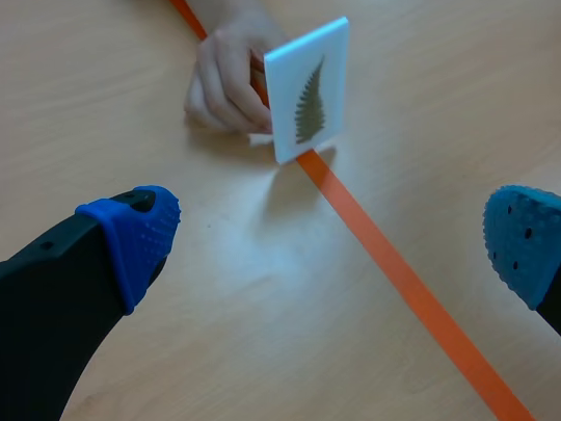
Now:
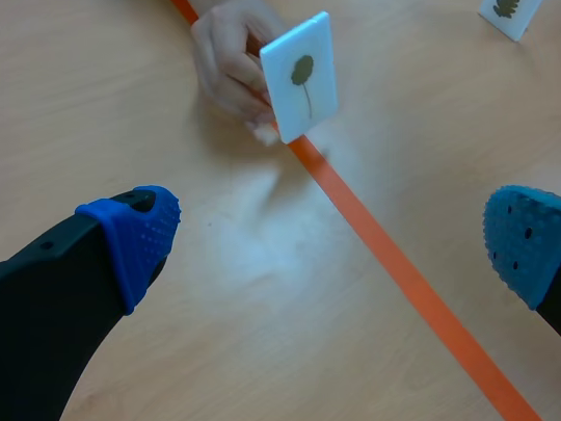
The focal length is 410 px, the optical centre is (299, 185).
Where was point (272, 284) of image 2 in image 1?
[271, 286]
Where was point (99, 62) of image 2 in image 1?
[101, 64]
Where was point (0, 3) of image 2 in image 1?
[3, 4]
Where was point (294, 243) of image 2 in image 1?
[293, 246]
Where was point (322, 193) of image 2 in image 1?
[322, 197]
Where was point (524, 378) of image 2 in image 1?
[521, 383]
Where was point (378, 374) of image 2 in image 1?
[376, 378]
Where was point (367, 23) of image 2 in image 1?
[368, 27]
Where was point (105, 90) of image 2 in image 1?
[107, 92]
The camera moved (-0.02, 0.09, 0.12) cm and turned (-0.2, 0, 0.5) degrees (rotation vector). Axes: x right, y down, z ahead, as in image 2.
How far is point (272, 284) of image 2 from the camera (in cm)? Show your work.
Match in image 1: (271, 286)
Lens distortion: small
With the camera's turn undone = (271, 286) rotated by (0.2, 0, -0.5) degrees = (272, 285)
Shift in y = 285 - 284 = 1 px, too small to triangulate
Estimated depth ≈ 27.9 cm
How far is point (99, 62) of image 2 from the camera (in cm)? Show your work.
Match in image 1: (101, 64)
Lens distortion: small
With the camera's turn undone = (101, 64) rotated by (0.2, 0, -0.5) degrees = (100, 64)
Shift in y = 64 - 62 = 2 px, too small to triangulate
Estimated depth ≈ 37.8 cm
